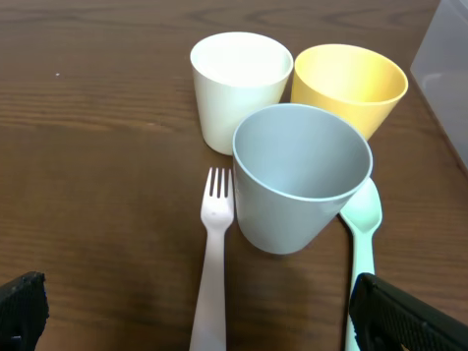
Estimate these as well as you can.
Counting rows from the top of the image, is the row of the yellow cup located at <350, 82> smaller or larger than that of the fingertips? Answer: Smaller.
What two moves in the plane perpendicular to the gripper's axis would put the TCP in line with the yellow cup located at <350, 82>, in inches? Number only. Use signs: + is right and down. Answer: 5.0, -1.1
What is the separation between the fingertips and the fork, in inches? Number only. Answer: 4.7
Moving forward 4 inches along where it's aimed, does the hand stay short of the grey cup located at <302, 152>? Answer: Yes.
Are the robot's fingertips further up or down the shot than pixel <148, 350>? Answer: Up.
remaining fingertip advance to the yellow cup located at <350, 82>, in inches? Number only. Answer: 7.7
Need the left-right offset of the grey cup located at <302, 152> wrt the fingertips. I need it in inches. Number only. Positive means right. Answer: 2.9
